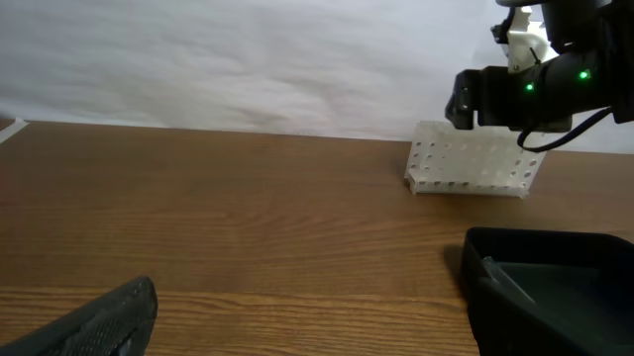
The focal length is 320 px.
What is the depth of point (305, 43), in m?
0.547
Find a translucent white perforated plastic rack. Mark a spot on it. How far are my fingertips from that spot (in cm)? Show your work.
Where the fingertips would meet: pixel (311, 297), depth ~ 9.7 cm
Translucent white perforated plastic rack: pixel (466, 162), depth ~ 45.7 cm
Forward = object depth - fingertip depth = 45.7 - 9.7 = 36.0 cm
Right of the fingertips ~ 22.1 cm
Down from the fingertips ~ -5.9 cm
Distance = sqrt(forward**2 + right**2 + down**2) = sqrt(36.0**2 + 22.1**2 + (-5.9)**2) = 42.7 cm
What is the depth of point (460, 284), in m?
0.329
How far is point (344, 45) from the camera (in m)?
0.550
